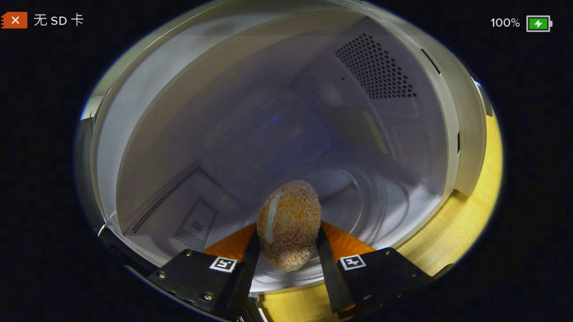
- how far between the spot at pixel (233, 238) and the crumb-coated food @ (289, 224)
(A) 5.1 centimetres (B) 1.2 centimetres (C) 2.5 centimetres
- A
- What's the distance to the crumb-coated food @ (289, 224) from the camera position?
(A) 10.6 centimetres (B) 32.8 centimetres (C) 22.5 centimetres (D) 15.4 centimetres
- A
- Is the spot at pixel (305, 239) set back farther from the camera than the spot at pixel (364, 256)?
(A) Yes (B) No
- A
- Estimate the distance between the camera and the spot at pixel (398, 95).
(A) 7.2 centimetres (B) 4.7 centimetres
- A
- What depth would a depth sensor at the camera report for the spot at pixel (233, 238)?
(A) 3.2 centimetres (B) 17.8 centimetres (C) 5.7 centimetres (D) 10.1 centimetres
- D
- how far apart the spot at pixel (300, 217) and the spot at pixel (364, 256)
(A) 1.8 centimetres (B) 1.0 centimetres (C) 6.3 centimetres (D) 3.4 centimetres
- C
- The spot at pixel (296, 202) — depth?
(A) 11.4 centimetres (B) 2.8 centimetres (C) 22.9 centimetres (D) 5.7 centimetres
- A
